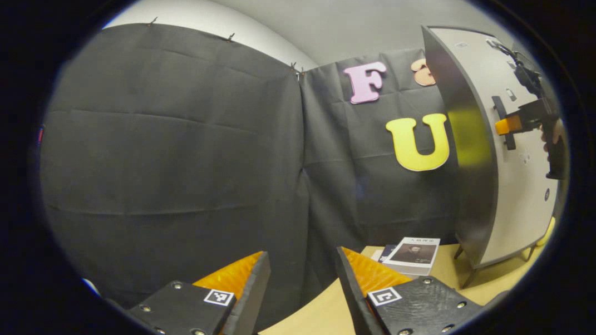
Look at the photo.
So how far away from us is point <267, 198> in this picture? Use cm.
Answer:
That's 97.3 cm.
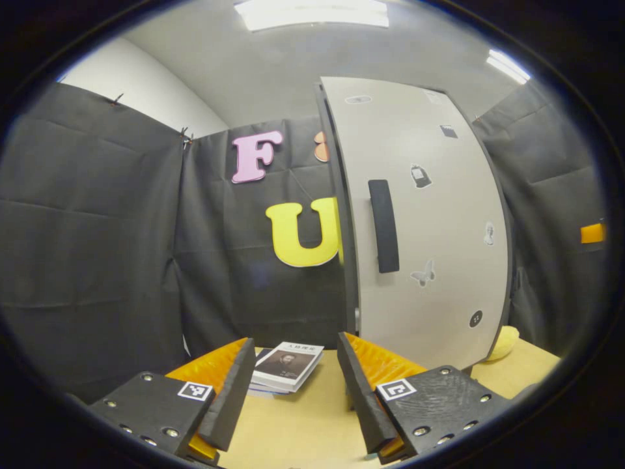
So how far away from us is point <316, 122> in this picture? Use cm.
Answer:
That's 114.1 cm.
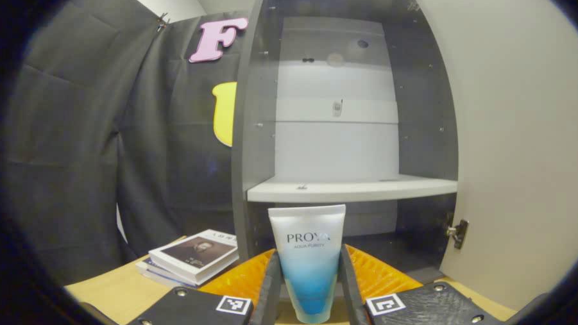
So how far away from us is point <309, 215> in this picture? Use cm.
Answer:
That's 12.1 cm.
